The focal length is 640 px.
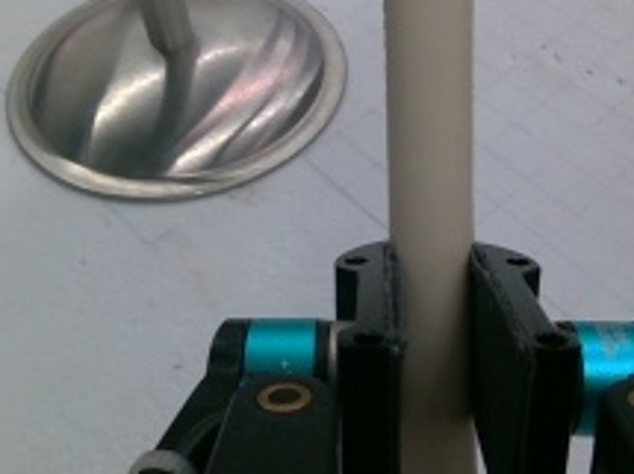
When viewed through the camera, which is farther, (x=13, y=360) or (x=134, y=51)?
(x=134, y=51)

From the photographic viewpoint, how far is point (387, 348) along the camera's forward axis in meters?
0.073

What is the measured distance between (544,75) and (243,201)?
0.150 metres

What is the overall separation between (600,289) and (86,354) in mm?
180

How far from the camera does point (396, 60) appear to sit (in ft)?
0.316

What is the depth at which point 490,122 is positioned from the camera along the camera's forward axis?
27.3 cm

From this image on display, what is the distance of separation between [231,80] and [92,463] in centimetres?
16.6

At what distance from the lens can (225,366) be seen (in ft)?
0.268

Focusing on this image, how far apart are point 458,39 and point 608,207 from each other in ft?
0.579

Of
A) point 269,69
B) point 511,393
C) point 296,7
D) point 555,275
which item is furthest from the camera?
point 296,7

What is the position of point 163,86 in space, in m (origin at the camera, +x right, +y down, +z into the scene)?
(-0.064, -0.063, 0.281)

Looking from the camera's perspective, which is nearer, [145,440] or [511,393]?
[511,393]

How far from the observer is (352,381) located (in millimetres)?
74

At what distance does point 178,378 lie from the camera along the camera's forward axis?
21.3 centimetres

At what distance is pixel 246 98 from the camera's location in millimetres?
280

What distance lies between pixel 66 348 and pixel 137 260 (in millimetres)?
40

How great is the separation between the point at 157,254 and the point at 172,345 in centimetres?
3.9

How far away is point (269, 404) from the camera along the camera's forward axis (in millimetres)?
68

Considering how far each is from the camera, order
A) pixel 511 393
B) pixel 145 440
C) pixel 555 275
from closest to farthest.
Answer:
1. pixel 511 393
2. pixel 145 440
3. pixel 555 275

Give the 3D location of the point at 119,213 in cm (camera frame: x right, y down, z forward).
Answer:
(-7.6, -0.9, 25.6)

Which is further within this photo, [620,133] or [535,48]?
[535,48]

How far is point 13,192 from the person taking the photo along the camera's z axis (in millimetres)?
264

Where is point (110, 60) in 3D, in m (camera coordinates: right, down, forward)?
(-0.090, -0.077, 0.292)
